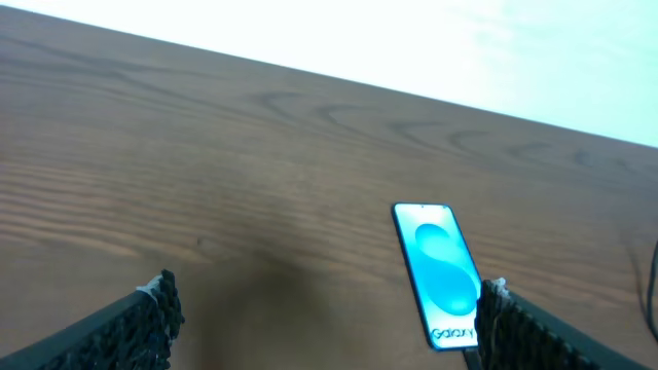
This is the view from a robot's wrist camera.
Looking at this photo, what's the depth of the spot at 343,100?
Answer: 19.9 in.
How far into the scene is the spot at 616,123, counting from the camera?
Answer: 24.5 in.
Camera-to-phone @ 441,271 range?
Answer: 13.1 in.
How far does the spot at 97,28 lie from the point of view of this shot?
Answer: 18.7 in.
How far apart, point to point, are the spot at 343,100 and the phone @ 441,271?
Answer: 11.5 in.
